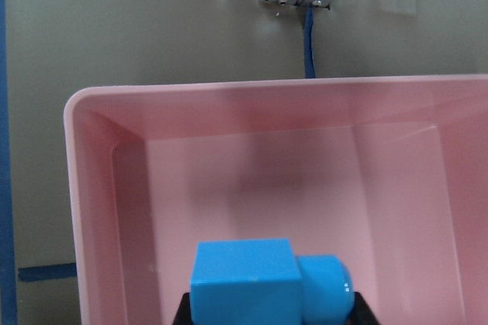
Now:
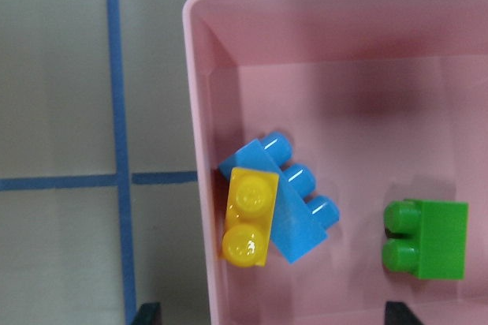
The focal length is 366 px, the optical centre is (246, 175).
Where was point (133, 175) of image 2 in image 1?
[20, 271]
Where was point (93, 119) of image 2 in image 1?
out of view
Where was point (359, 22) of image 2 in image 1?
[271, 104]
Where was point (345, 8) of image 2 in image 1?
[254, 96]
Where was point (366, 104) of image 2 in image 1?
[283, 174]
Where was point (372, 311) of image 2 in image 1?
out of view
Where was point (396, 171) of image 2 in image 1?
[315, 241]
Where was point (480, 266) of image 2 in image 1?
out of view
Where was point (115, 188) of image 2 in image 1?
out of view
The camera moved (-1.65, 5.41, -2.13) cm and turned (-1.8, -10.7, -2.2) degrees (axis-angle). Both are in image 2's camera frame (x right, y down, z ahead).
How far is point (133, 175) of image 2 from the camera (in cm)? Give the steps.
In image 1: (20, 271)
Lens distortion: small
Without the rotation = (20, 271) rotated by (1.8, 10.7, 2.2) degrees = (104, 244)
Disparity in y = 244 - 175 = 69 px
Pixels from centre = 244 - 175 = 69 px
Depth = (focal length * move down - pixels from centre * move ahead) / disparity = (366 * 5.41 - 69 * (-2.13)) / 69 = (1980.06 - (-146.97)) / 69 = 2127.03 / 69 = 30.8 cm
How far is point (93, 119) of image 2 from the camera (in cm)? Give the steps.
In image 1: out of view, so can't triangulate
Depth ≈ 30.5 cm
